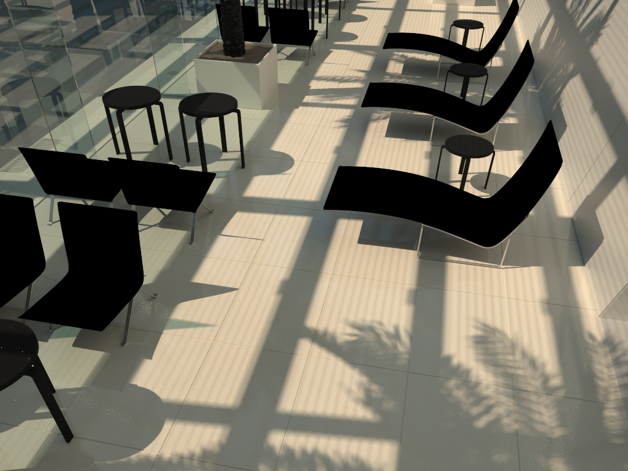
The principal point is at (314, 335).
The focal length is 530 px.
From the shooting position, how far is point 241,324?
4676 mm

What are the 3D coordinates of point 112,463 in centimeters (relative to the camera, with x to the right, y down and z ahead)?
(-138, 88, 366)

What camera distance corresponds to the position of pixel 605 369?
14.3ft

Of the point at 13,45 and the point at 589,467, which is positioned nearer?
the point at 589,467

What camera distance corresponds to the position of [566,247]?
5595 mm

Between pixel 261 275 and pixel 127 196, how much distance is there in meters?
1.64

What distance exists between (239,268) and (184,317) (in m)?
0.83

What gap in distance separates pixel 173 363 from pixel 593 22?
24.0 feet

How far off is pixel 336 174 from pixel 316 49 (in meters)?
5.91

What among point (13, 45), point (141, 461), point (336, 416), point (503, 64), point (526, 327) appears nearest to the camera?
point (141, 461)

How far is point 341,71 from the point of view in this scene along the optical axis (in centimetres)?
941

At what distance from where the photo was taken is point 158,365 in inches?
170

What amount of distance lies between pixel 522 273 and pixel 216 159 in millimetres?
4080

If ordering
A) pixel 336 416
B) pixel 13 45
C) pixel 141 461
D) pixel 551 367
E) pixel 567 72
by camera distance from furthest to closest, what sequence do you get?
pixel 567 72, pixel 13 45, pixel 551 367, pixel 336 416, pixel 141 461

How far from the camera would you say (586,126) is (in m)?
6.40

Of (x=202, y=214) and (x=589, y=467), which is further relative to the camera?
(x=202, y=214)

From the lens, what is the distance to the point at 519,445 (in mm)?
3808

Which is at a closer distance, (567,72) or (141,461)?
(141,461)

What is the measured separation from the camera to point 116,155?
22.9 ft

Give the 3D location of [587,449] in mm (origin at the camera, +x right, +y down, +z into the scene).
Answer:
(1938, 810, 3793)

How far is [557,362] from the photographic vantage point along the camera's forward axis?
4.40 m

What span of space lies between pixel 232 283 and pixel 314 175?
2.30 metres

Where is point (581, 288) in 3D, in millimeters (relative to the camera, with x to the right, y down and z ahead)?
(2554, -443, 5102)
